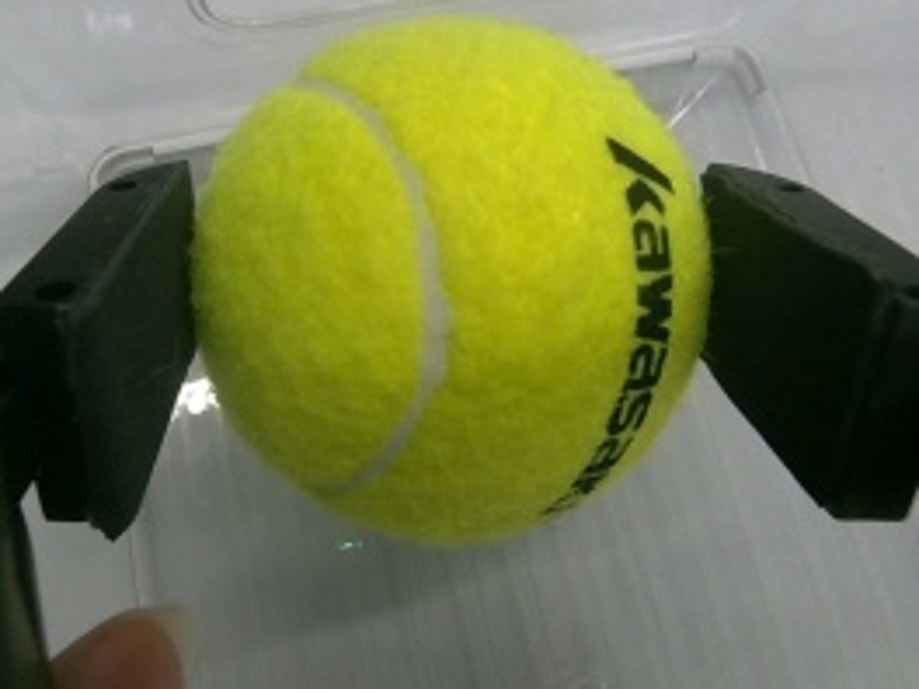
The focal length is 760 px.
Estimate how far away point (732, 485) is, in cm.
14.3
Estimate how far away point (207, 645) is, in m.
0.133
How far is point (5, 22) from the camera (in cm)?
16.6
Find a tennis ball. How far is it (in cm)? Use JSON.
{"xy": [450, 245], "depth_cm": 6.7}
